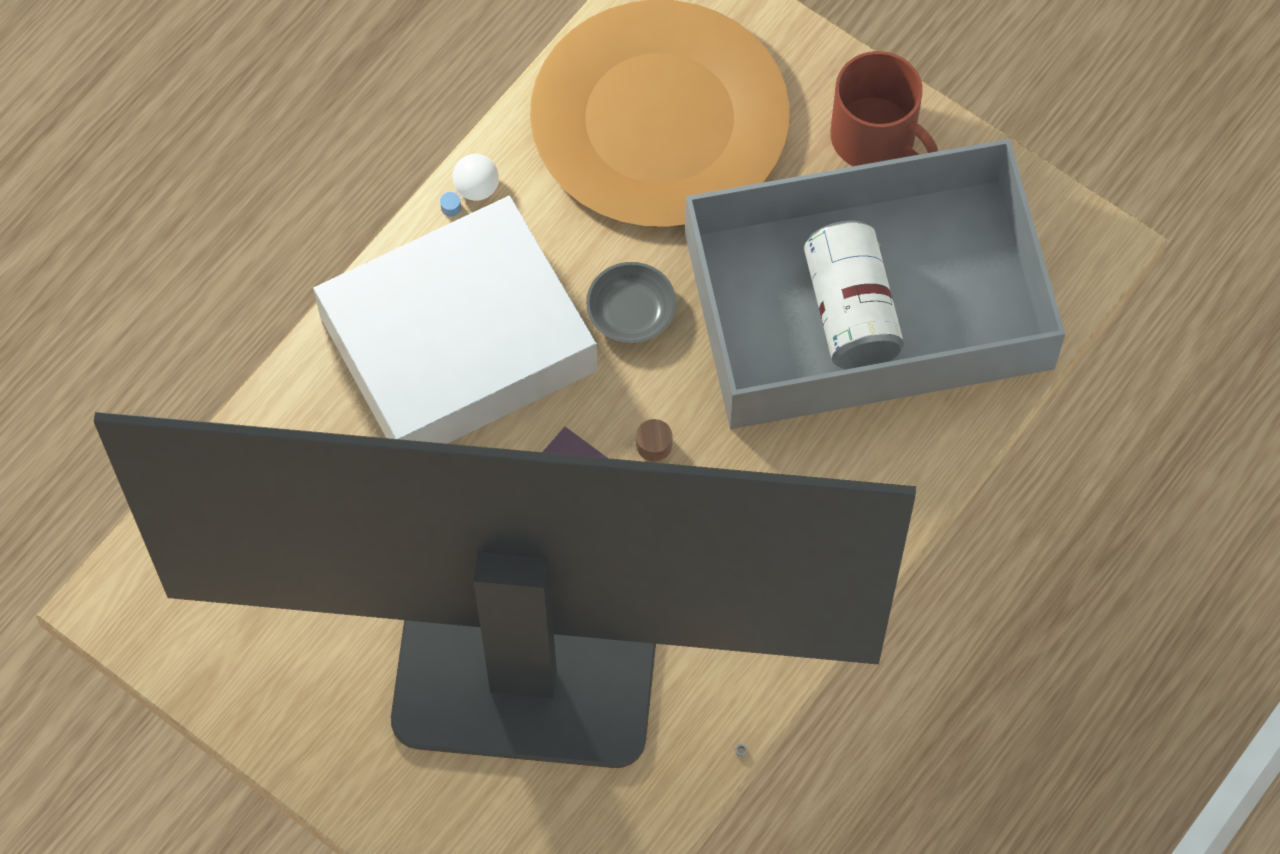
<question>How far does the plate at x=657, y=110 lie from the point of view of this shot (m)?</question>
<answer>2.81 metres</answer>
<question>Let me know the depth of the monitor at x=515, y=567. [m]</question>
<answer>2.33 metres</answer>
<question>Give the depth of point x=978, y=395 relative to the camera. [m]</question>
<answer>2.70 metres</answer>
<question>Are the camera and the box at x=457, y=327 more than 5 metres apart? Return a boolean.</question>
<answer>false</answer>
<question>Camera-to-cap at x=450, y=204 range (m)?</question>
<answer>2.76 metres</answer>
